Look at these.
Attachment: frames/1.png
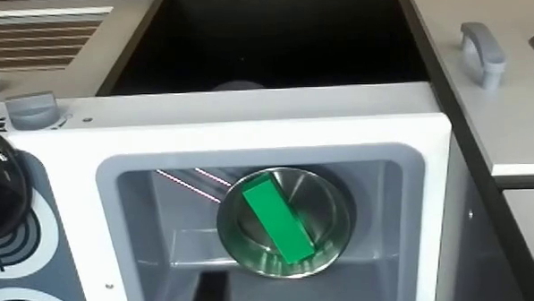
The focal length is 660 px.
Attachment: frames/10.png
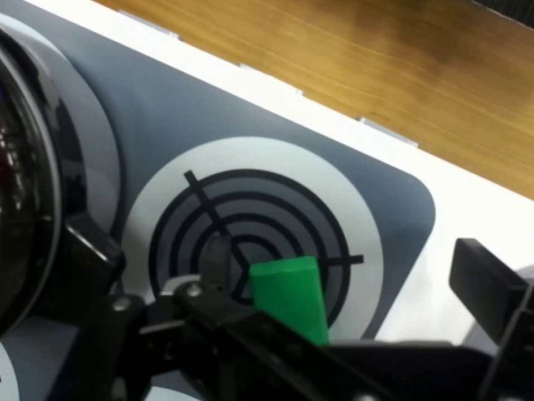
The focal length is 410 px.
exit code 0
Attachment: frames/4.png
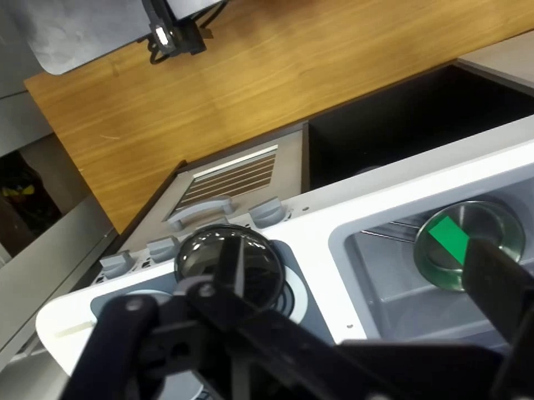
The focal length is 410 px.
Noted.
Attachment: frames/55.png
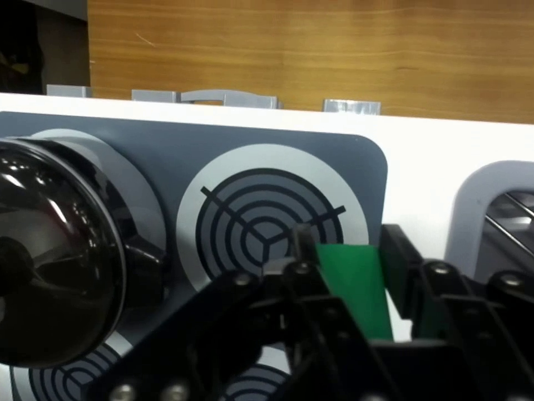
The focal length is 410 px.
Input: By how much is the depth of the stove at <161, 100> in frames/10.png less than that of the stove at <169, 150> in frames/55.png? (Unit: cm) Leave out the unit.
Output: 7.5
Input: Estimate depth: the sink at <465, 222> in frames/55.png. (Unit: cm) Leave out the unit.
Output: 21.9
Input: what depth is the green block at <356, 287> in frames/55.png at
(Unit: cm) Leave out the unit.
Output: 16.0
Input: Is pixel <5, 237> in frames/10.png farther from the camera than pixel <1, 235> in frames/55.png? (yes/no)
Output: No.
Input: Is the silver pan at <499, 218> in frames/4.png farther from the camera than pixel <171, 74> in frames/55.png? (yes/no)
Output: No.
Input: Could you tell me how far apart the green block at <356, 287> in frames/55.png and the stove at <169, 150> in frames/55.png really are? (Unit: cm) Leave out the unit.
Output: 14.4
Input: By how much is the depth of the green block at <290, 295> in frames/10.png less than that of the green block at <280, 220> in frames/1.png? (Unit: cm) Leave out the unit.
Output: 42.5
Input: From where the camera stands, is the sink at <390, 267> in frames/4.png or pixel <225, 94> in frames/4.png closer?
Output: sink at <390, 267> in frames/4.png
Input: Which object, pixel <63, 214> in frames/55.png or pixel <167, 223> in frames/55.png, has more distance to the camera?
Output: pixel <167, 223> in frames/55.png
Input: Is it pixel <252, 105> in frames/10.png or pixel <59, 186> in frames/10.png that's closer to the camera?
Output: pixel <59, 186> in frames/10.png
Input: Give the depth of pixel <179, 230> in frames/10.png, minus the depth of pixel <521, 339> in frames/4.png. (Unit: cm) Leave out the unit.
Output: 9.7
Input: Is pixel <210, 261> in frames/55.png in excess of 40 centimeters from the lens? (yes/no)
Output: No.
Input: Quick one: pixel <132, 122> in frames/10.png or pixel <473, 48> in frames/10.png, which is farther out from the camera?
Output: pixel <473, 48> in frames/10.png
